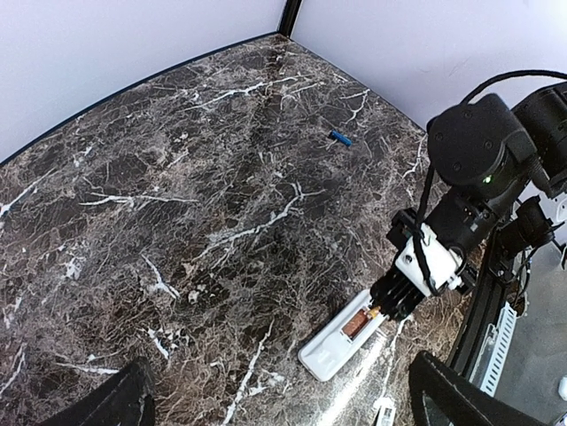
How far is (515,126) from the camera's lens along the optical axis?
0.148 metres

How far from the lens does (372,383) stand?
1.076 feet

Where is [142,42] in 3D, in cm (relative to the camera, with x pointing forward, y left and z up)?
(47.2, 25.2, 32.4)

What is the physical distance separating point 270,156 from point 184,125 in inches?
6.01

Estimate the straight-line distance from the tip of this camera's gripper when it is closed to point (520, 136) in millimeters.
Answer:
202

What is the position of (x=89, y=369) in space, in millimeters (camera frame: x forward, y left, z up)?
(263, 208, -172)

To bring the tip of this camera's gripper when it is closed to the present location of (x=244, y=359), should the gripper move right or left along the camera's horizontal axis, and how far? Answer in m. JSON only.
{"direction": "left", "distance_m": 0.038}

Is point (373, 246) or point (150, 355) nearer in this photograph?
point (150, 355)

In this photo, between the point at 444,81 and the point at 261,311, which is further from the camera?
the point at 444,81

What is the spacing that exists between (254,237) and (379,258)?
0.186 m

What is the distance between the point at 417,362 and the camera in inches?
3.44

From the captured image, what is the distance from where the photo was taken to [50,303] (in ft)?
0.936

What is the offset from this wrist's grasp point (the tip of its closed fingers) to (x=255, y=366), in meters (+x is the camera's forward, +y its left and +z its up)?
(0.222, 0.025, -0.116)

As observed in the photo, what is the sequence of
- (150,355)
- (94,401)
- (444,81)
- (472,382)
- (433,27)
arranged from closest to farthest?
1. (94,401)
2. (150,355)
3. (472,382)
4. (433,27)
5. (444,81)

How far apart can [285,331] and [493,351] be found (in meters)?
0.364

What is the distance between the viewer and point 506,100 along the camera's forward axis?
52.2 centimetres

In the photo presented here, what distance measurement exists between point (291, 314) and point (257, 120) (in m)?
0.334

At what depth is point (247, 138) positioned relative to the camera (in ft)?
1.604

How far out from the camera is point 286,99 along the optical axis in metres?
0.569

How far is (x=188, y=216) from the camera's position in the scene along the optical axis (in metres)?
0.392

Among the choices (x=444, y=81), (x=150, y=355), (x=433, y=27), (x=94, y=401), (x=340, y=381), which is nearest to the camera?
(x=94, y=401)

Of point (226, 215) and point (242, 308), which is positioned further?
point (226, 215)

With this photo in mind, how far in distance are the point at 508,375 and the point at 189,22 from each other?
0.898 metres

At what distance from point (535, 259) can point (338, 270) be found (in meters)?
0.530

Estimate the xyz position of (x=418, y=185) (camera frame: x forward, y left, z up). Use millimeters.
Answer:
(532, -270, 54)

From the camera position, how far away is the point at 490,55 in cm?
48.8

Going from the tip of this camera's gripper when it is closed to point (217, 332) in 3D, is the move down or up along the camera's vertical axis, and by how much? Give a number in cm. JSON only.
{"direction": "down", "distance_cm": 8.0}
